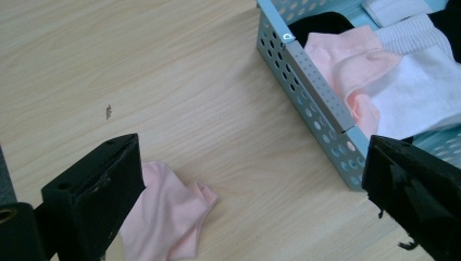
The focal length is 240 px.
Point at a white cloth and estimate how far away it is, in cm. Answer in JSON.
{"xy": [415, 95], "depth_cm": 23.7}
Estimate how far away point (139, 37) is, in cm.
27.8
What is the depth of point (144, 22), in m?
0.284
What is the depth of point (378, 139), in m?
0.084
